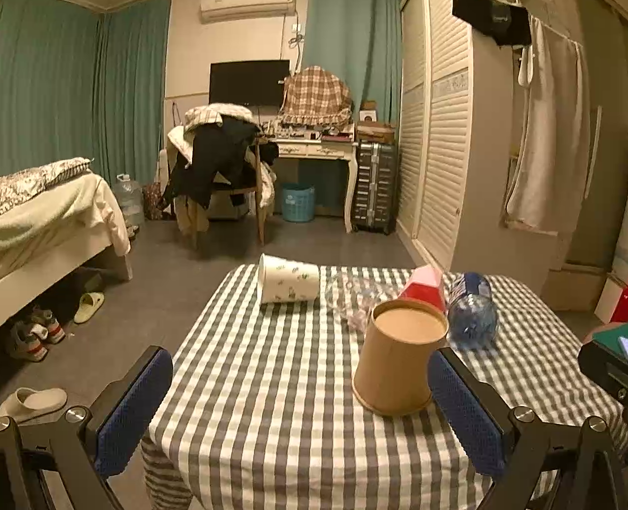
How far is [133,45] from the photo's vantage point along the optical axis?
2256 mm

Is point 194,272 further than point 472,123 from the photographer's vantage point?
Yes

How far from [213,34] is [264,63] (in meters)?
0.643

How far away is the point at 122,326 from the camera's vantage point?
108.9 cm

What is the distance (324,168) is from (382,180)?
0.547 m

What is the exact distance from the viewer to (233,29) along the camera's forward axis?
217.7cm

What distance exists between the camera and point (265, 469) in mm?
198

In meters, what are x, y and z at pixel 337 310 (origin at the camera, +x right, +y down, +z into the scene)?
(0.033, 0.076, 0.418)

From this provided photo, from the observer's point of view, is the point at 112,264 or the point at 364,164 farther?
the point at 364,164

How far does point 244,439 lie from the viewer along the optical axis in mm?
221

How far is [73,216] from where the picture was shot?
3.065ft

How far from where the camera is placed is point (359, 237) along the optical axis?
2266 millimetres

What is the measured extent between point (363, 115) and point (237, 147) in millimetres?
1372

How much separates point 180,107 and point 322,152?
1.515m

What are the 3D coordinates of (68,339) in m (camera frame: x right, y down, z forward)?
(-1.004, 0.344, 0.930)

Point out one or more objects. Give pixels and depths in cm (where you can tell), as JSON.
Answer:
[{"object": "clear plastic cup", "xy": [353, 293]}, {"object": "white patterned cup", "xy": [287, 278], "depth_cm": 40.4}, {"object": "checked tablecloth", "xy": [272, 393], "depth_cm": 27.3}, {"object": "brown paper cup", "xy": [399, 357], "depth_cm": 23.2}]

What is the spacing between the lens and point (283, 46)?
7.314ft
